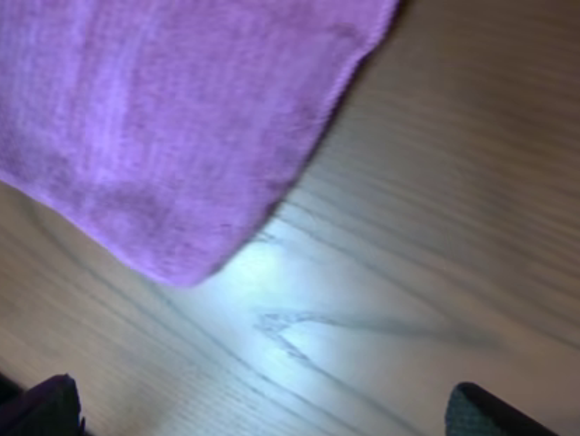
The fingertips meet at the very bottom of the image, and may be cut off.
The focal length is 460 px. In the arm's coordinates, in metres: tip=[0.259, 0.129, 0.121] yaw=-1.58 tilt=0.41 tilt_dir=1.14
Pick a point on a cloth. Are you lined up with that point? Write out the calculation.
Cloth: at (135, 107)
Spot straight below the gripper: (366, 255)
Offset right in the image ≈ -0.128 m
Offset up in the image ≈ 0.069 m
Image right, in the arm's axes = (cos(yaw), sin(yaw)) = (cos(-1.58), sin(-1.58)) = (-0.009, -1.000)
Image up, in the arm's axes = (-sin(yaw), cos(yaw)) = (1.000, -0.009)
Move = offset right * image right + offset up * image up = -0.128 * (-0.009, -1.000) + 0.069 * (1.000, -0.009) = (0.070, 0.127) m
Goal = tip + move = (0.259, 0.129) + (0.070, 0.127) = (0.329, 0.256) m
Length of the move = sqrt(0.070^2 + 0.127^2) = 0.145 m
Lined up (within 0.02 m)? 0.145 >= 0.02, so no
